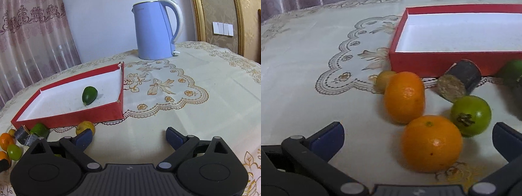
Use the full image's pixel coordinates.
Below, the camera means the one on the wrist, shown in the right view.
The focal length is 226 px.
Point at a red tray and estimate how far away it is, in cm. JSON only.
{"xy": [500, 63], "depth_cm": 23.9}
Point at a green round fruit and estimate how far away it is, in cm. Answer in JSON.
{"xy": [471, 115], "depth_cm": 16.6}
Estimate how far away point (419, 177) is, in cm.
14.8
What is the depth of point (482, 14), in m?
0.396
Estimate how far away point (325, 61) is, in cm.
32.0
